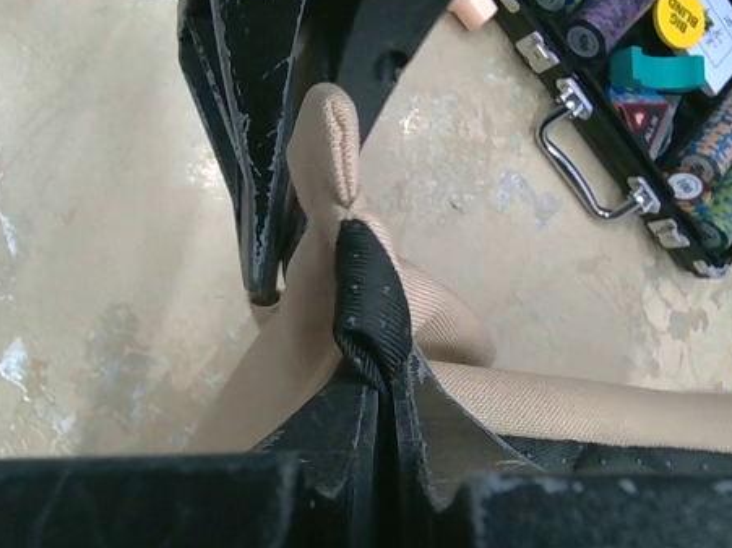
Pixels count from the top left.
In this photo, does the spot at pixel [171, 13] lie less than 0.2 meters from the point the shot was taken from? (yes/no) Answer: no
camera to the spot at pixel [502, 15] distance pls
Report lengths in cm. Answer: 45.9 centimeters
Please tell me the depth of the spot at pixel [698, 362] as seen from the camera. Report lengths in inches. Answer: 21.5 inches
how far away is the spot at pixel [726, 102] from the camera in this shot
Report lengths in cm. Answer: 51.8 centimeters
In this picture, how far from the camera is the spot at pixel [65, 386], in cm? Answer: 36.4 centimeters
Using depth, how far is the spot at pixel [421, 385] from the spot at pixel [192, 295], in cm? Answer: 30.4 centimeters
